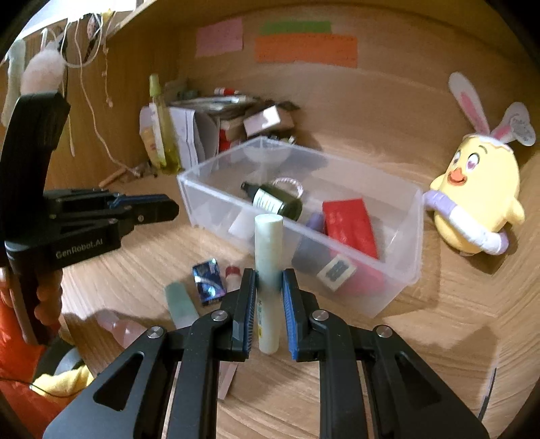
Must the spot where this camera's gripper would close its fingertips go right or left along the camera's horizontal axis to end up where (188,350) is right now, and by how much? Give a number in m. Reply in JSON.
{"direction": "left", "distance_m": 0.026}

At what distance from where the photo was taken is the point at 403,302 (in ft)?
0.574

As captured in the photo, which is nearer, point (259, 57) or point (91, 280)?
point (91, 280)

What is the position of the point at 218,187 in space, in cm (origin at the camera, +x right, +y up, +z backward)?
(-6.5, 5.1, -28.0)

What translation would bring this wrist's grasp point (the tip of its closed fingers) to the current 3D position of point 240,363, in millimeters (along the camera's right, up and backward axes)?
(-22, -77, -14)

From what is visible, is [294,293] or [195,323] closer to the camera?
[195,323]

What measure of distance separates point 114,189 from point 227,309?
1.472 feet

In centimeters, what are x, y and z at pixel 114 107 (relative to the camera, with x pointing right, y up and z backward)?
(-35.1, 27.2, -33.0)

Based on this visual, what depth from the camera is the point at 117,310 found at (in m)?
0.171

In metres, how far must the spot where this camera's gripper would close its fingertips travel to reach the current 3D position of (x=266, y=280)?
0.017

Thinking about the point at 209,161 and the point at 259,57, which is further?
the point at 259,57

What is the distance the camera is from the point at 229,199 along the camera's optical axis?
0.621ft

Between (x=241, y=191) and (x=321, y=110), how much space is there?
219mm

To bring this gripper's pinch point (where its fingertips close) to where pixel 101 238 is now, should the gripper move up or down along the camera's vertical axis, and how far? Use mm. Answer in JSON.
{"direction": "up", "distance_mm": 28}

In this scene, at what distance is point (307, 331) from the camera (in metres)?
0.069

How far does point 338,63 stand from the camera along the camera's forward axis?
269mm

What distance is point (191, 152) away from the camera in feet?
1.161

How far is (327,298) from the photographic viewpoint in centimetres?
19.0

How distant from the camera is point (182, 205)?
31.4 centimetres

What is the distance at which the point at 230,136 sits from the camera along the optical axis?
1.211ft

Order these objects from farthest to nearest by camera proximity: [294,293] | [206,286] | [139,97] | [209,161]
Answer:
1. [139,97]
2. [209,161]
3. [206,286]
4. [294,293]

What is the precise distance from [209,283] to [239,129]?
0.297m

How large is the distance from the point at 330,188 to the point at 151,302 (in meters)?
0.276

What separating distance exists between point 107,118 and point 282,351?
54.3cm

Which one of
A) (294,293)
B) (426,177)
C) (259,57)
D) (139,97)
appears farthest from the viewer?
(139,97)

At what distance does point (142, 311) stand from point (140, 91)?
1.635ft

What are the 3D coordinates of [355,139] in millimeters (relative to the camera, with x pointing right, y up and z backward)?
(167, 159, -342)
